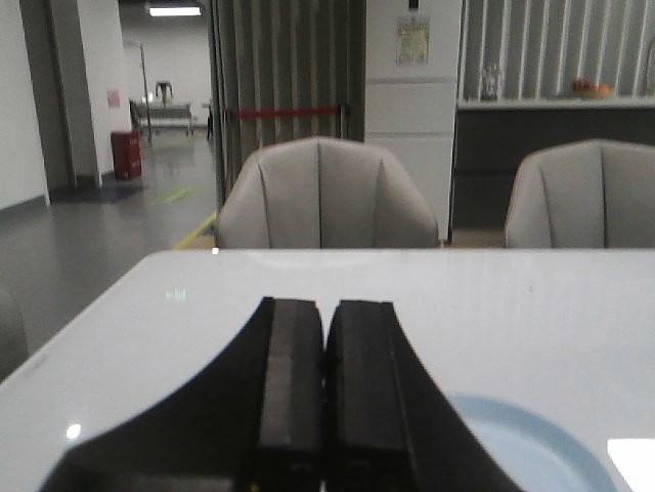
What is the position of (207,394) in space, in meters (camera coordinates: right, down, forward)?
(-0.019, 0.027, 0.079)

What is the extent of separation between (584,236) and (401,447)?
1117 millimetres

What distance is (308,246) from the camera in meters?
1.164

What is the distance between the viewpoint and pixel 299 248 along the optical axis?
3.787 feet

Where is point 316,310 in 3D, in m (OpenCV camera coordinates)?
(-0.003, 0.019, 0.110)

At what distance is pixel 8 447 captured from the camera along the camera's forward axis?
16.24 inches

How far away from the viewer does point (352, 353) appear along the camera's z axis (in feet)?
0.305

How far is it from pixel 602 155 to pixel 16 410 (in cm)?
111.1

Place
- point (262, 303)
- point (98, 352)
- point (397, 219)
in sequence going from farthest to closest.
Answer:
point (397, 219), point (98, 352), point (262, 303)

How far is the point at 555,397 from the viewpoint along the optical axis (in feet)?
1.544

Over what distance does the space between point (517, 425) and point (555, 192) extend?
73.9 centimetres

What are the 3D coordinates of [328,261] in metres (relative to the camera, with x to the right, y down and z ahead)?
(-0.001, 0.067, 0.870)

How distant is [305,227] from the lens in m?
1.164

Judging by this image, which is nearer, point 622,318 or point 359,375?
point 359,375

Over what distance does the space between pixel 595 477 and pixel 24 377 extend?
20.84 inches

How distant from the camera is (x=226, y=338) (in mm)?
595

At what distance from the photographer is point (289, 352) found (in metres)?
0.094

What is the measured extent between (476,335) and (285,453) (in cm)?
56.1

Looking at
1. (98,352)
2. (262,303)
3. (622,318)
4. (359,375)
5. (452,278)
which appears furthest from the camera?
(452,278)

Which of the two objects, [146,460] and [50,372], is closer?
[146,460]

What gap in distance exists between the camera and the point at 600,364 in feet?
1.725

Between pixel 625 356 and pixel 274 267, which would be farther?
pixel 274 267

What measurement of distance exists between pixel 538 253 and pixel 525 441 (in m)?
0.541
